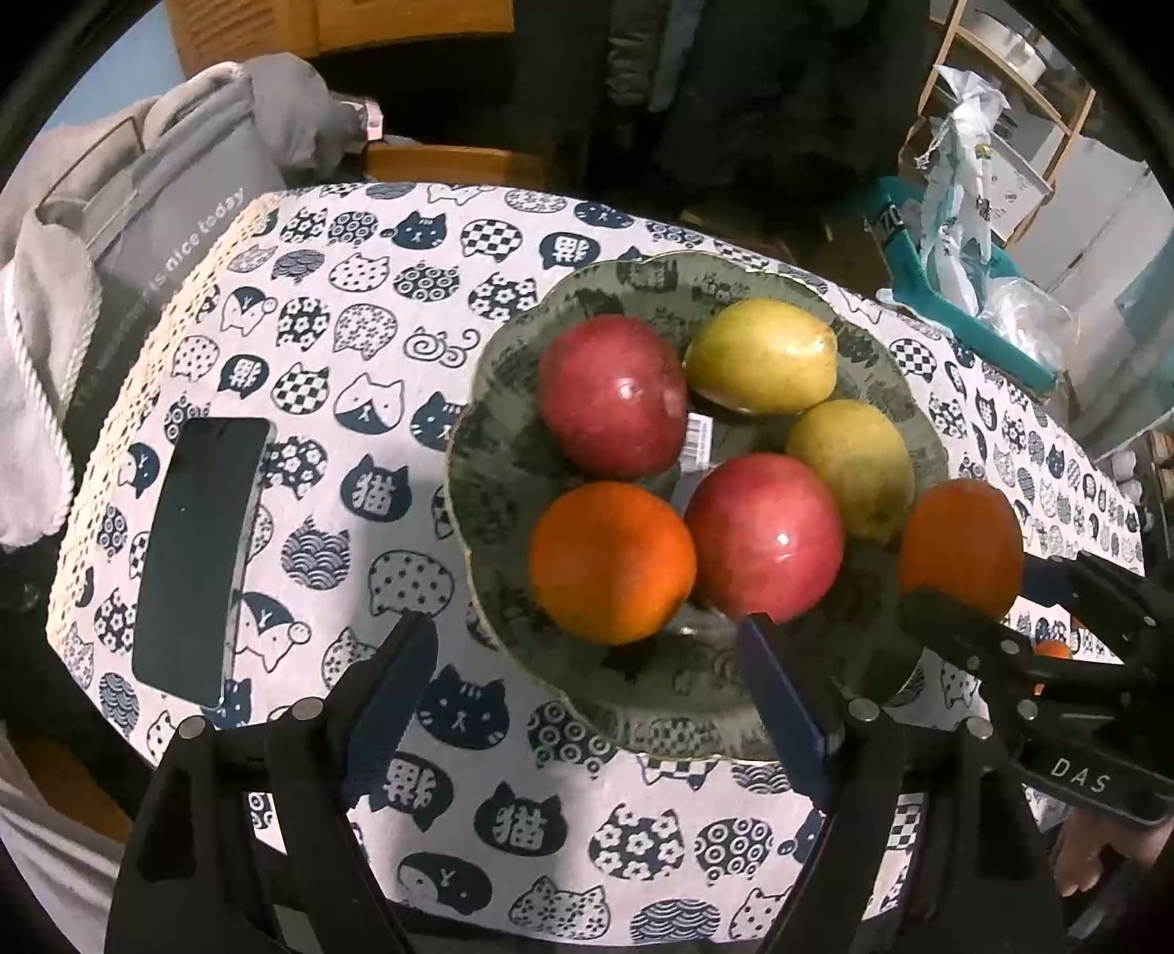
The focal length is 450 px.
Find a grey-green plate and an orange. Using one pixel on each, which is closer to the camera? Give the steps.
Grey-green plate: pixel (500, 470), depth ≈ 21.0 cm
Orange: pixel (613, 562), depth ≈ 15.4 cm
Comparison: 15.4 < 21.0
Closer to the camera: orange
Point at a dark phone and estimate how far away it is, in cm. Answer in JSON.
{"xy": [199, 551], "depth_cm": 17.2}
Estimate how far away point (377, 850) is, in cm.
13.4
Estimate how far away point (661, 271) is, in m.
0.250
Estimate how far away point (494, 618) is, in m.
0.155
